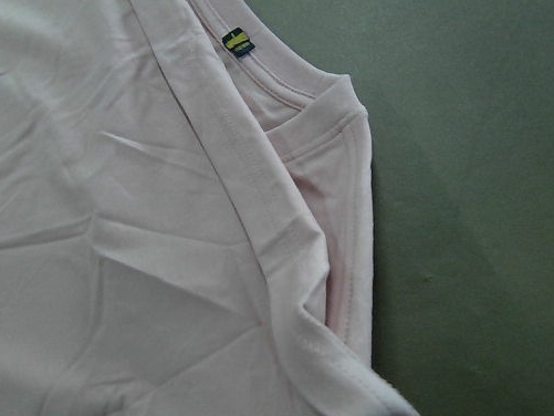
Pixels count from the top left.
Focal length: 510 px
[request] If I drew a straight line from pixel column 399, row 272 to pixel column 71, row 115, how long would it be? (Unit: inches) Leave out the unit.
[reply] 7.4
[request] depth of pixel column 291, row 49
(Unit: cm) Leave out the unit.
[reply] 26.0
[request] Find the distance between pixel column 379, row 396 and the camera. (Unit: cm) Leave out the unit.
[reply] 14.5
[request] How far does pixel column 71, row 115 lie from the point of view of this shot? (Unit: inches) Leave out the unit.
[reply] 10.8
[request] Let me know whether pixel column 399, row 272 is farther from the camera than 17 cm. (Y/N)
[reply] Y
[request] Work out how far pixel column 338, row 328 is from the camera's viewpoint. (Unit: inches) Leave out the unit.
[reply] 7.7
